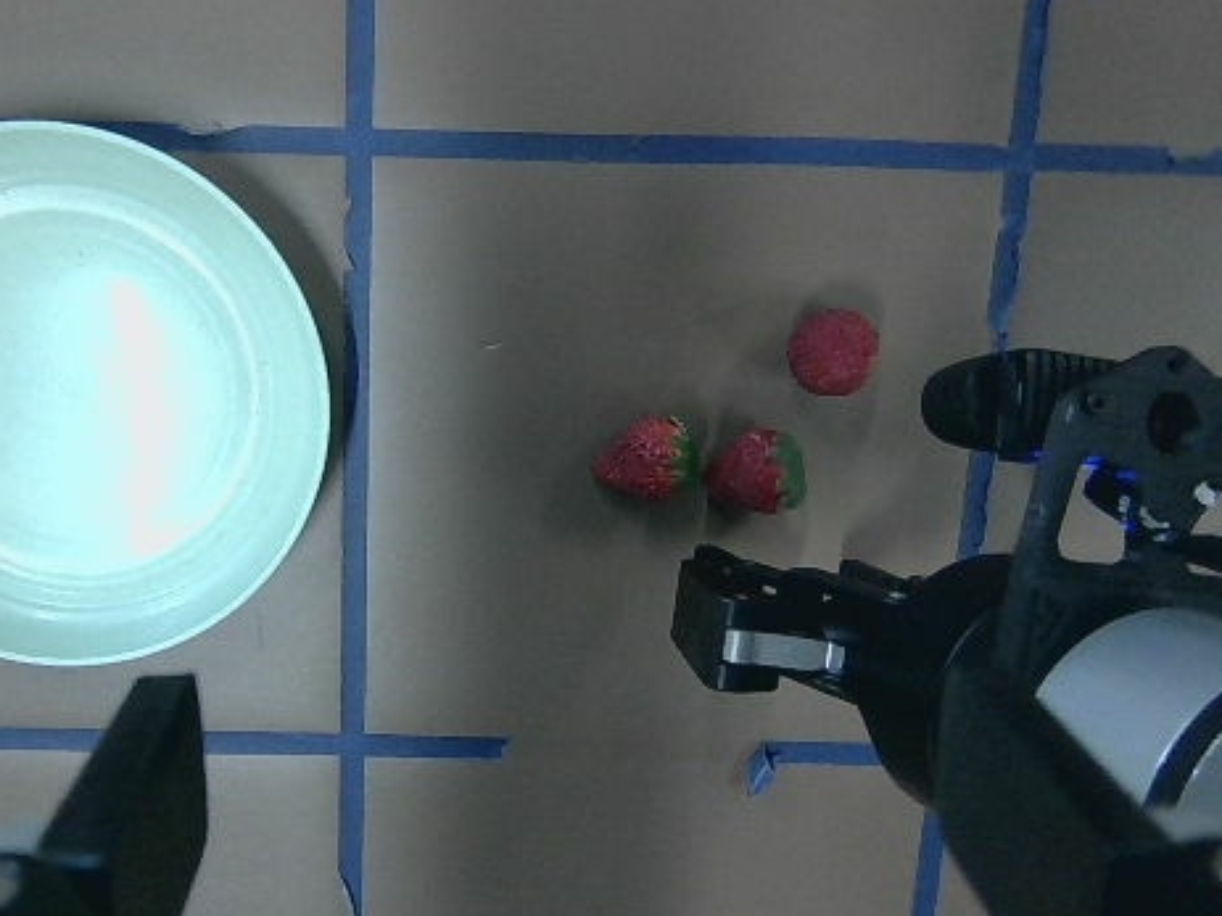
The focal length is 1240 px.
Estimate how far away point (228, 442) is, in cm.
45.5
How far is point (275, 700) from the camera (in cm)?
48.6
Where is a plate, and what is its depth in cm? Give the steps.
Location: (51, 386)
Edges: (50, 122), (50, 661)
Size in the image = 661 − 122 = 539 px
Actual size ≈ 19.2 cm
Depth = focal length × actual size ÷ size in the image = 1240 × 19.2 ÷ 539 = 44.2 cm
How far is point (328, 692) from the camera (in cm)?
48.5
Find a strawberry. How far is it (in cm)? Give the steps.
Location: (650, 460)
Edges: (621, 491), (685, 428)
Size in the image = √((685 − 621)² + (491 − 428)²) = 90 px
Actual size ≈ 3.2 cm
Depth = focal length × actual size ÷ size in the image = 1240 × 3.2 ÷ 90 = 44.1 cm
